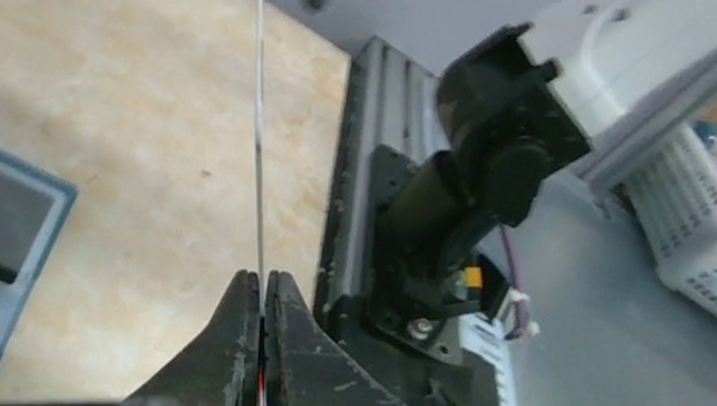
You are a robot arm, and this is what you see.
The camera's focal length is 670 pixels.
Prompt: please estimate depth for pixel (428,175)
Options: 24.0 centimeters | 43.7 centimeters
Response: 43.7 centimeters

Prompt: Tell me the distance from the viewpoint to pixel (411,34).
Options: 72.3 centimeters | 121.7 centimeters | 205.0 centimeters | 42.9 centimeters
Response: 72.3 centimeters

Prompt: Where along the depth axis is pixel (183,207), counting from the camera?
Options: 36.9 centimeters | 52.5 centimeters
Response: 36.9 centimeters

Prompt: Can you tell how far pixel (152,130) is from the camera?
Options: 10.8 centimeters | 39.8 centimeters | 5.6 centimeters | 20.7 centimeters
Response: 39.8 centimeters

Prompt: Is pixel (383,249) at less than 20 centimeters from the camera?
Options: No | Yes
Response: No

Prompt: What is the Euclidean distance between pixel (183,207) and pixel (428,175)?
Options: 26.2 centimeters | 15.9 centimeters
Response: 15.9 centimeters

